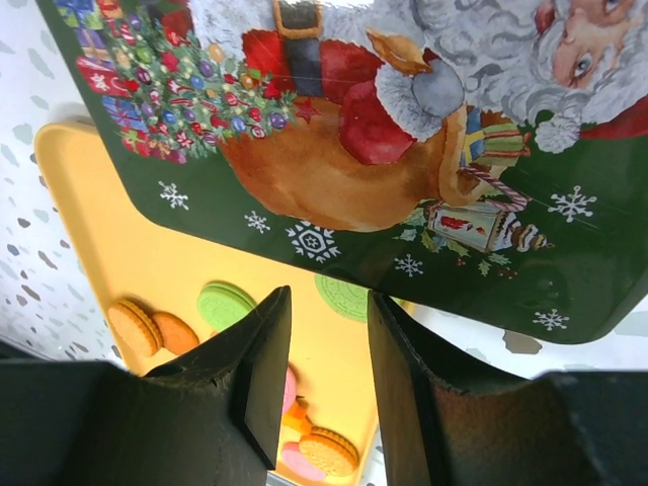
1. Please report the distance between the lens and the lid at (406, 152). (Unit: m)
0.09 m
2. Could you check which is nearer to the camera, point (164, 325) or the tray at (122, 224)?
the tray at (122, 224)
3. Compared with point (31, 238), is point (609, 90) farther from the camera? True or false?
false
4. how far away is the lid at (406, 152) from the tray at (122, 224)
(Unit: m)
0.22 m
5. What distance is there between point (31, 238) and point (164, 325) in m?
0.13 m
6. What distance separates point (523, 123) from the camera in m?
0.08 m
7. Need depth of point (577, 201) from the camera. (Unit: m)
0.08 m
